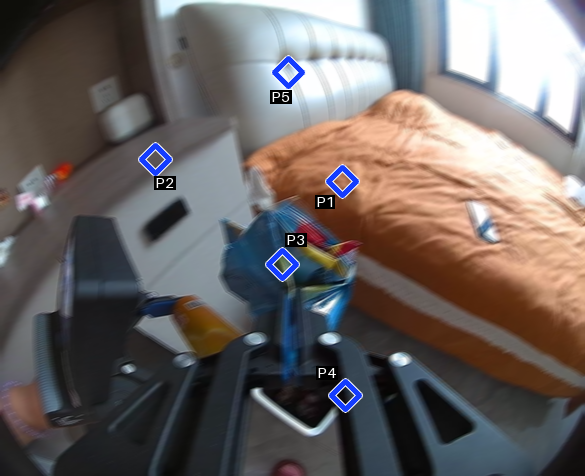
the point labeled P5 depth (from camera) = 61.7 cm
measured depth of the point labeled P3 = 12.7 cm
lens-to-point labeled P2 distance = 23.5 cm
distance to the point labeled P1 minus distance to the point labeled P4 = 56.2 cm
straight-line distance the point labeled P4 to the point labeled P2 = 30.2 cm
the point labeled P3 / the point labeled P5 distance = 76.8 cm
